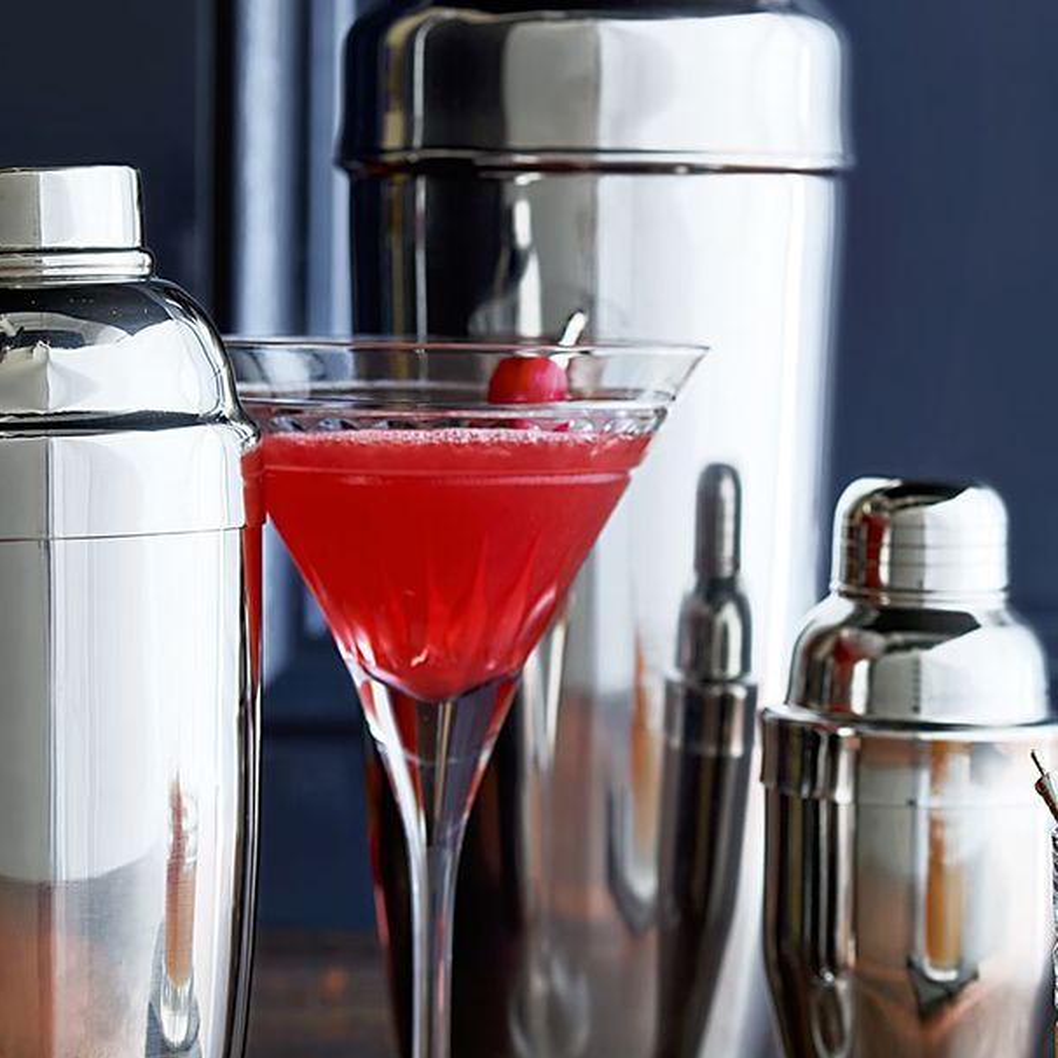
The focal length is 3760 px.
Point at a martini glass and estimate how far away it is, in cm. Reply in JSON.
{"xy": [444, 653], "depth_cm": 80.9}
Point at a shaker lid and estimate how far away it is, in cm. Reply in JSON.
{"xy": [37, 217], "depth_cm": 74.4}
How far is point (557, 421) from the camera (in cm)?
78.1
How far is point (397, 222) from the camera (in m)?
0.86
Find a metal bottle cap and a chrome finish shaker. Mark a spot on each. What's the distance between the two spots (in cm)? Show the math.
Metal bottle cap: at (917, 618), depth ≈ 81.3 cm
Chrome finish shaker: at (46, 734), depth ≈ 72.8 cm
Gap across the image ≈ 18.2 cm
Depth gap = 81.3 - 72.8 = 8.5 cm
Straight-line distance = sqrt(gap across the image^2 + depth gap^2) = sqrt(18.2^2 + 8.5^2) = 20.1 cm
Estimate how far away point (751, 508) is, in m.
0.86
